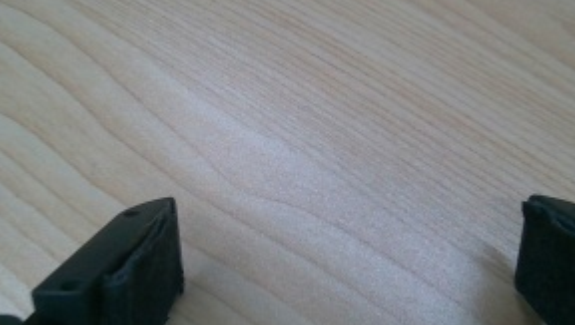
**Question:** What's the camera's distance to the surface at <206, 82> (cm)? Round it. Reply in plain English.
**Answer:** The z-distance from the camera to the surface at <206, 82> is 13cm.

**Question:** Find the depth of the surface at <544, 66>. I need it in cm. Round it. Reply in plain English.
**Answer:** The distance between the lens and the surface at <544, 66> is 13cm.

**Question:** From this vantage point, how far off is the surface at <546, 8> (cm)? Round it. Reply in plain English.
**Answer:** The distance between the lens and the surface at <546, 8> is 15cm.

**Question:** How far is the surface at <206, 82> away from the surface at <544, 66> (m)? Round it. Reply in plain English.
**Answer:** Taking depth into account, the surface at <206, 82> and the surface at <544, 66> are 0.11m apart.

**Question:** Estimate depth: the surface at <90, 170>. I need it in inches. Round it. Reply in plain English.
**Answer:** In this image, the depth of the surface at <90, 170> is roughly 5in.

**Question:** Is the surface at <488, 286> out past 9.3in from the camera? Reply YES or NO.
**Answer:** NO

